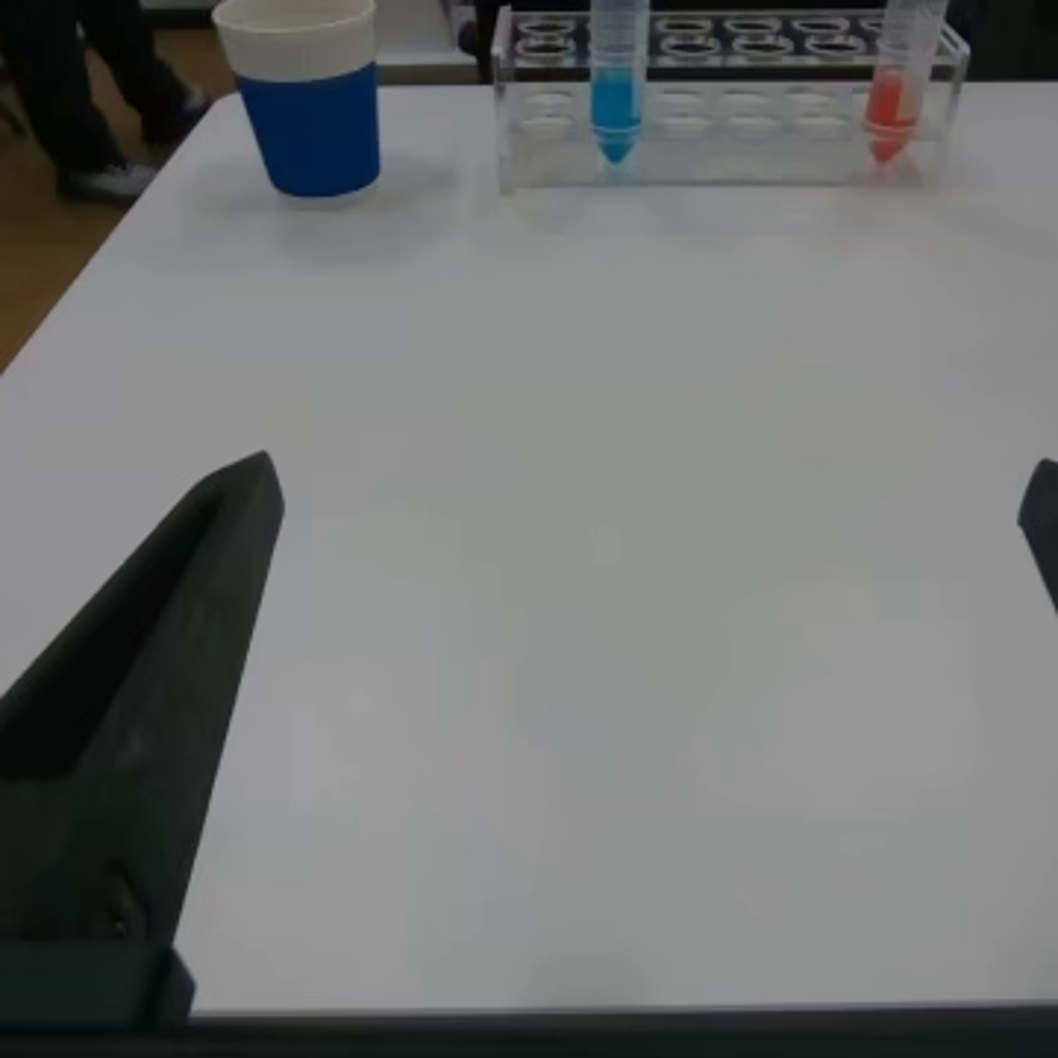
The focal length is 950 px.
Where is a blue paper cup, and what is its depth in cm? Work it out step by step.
Location: (295, 42)
Edges: (245, 104), (377, 99)
Size in the image = sqrt((377 - 245)^2 + (104 - 99)^2) = 132 px
Real size: about 6.4 cm
Distance from the camera = focal length * real size / size in the image = 950 * 6.4 / 132 = 46.1 cm
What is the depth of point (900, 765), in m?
0.256
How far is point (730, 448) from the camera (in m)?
0.354
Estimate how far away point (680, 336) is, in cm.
40.8
